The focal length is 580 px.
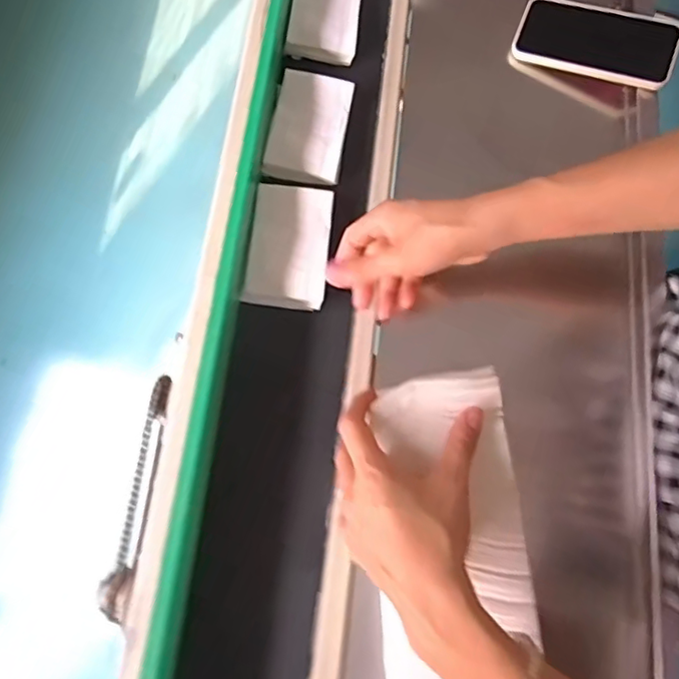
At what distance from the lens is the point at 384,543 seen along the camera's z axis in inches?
14.90

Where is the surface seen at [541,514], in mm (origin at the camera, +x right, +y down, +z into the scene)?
(229, 190, 686)

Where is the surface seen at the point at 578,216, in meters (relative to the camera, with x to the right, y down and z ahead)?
(0.172, -0.090, 0.403)

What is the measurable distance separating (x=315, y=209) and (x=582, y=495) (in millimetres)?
384

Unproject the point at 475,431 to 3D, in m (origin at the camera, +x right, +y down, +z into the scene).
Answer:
(0.097, 0.061, 0.423)

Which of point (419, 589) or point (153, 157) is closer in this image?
point (419, 589)

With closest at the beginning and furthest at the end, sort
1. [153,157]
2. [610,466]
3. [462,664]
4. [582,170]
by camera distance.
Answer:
[462,664] < [582,170] < [610,466] < [153,157]

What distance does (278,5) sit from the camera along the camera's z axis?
20.82 inches

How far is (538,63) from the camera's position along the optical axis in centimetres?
55.5

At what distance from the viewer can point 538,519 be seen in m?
0.692

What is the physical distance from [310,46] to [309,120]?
0.277 ft

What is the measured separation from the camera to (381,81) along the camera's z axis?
569mm

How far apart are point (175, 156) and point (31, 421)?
1.077 meters

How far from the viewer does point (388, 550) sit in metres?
0.376

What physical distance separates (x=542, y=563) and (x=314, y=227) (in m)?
0.452

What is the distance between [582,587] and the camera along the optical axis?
0.663m

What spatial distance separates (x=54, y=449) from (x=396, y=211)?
2038mm

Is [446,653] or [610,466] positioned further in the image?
[610,466]

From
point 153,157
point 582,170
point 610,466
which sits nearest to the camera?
point 582,170

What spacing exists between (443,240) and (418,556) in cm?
20.5

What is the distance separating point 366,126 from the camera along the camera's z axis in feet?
1.842

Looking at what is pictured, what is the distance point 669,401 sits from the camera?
446 millimetres
